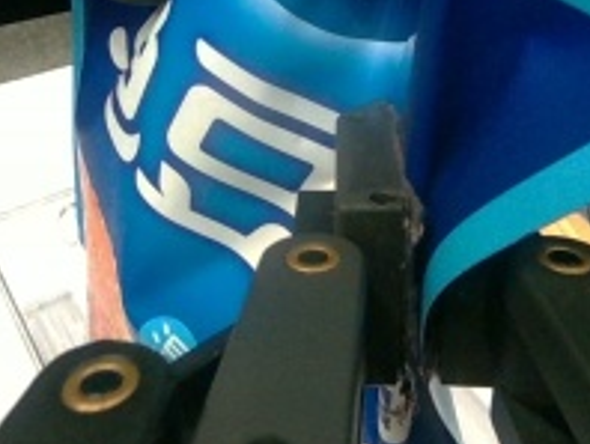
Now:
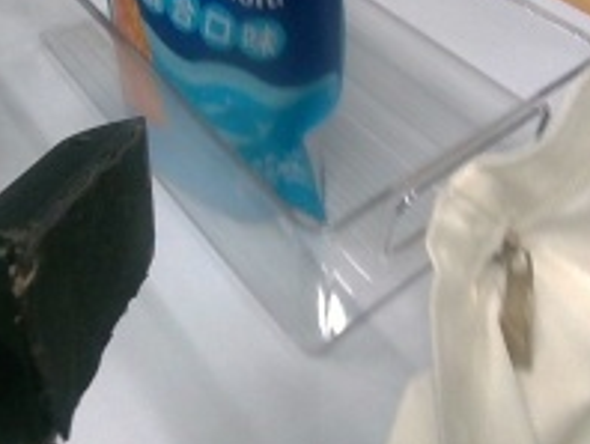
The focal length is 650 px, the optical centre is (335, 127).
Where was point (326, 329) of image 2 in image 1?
out of view
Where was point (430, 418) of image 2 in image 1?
out of view
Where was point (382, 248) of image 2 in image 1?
out of view
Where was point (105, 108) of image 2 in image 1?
out of view
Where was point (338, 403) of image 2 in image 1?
out of view
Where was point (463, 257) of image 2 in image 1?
out of view
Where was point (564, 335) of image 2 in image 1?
out of view
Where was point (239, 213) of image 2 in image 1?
out of view
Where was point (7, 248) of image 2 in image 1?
on the gripper
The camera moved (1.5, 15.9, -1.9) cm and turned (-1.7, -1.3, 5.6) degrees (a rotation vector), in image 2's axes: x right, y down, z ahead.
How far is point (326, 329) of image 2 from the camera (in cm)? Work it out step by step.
Match in image 1: out of view, so can't triangulate
Depth ≈ 23.5 cm
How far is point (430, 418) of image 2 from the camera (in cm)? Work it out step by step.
Match in image 1: out of view, so can't triangulate
Depth ≈ 20.2 cm
